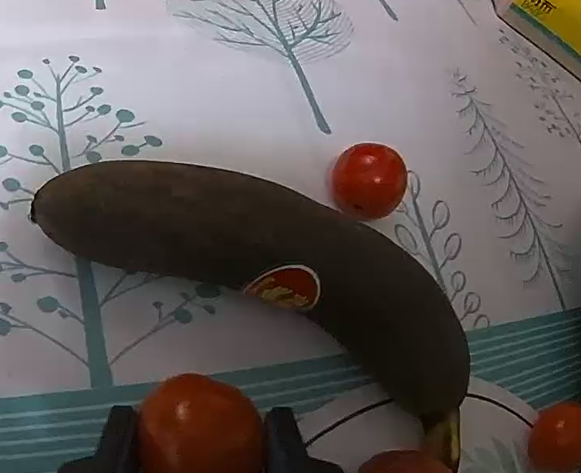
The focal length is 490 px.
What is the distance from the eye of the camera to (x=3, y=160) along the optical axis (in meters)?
0.139

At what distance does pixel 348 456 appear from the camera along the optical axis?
0.138m

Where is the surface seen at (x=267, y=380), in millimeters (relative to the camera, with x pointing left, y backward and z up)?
(6, -140, -42)

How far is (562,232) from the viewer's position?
23.9 centimetres

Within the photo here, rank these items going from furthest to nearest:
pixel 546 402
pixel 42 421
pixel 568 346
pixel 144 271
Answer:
1. pixel 568 346
2. pixel 546 402
3. pixel 144 271
4. pixel 42 421

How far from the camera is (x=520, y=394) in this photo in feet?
0.582

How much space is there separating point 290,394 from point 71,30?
0.545 ft

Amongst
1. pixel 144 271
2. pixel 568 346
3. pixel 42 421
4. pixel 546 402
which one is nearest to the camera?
pixel 42 421

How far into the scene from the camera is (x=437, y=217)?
0.656 feet

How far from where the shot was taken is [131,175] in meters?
0.124

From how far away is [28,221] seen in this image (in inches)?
5.25

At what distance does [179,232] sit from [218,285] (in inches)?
0.82

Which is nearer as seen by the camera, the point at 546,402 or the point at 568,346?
the point at 546,402

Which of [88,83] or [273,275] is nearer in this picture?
[273,275]

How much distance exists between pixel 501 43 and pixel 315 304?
11.67 inches

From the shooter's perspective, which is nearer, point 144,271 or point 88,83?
point 144,271

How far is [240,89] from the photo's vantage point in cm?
19.1

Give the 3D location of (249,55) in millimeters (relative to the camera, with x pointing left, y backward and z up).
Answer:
(15, -204, 80)

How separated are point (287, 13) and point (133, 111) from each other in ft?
0.358

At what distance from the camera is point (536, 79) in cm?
31.6

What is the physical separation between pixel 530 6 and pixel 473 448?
336mm

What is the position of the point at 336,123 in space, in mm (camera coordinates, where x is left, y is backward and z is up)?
(-20, -202, 48)

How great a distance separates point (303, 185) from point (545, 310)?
0.129m
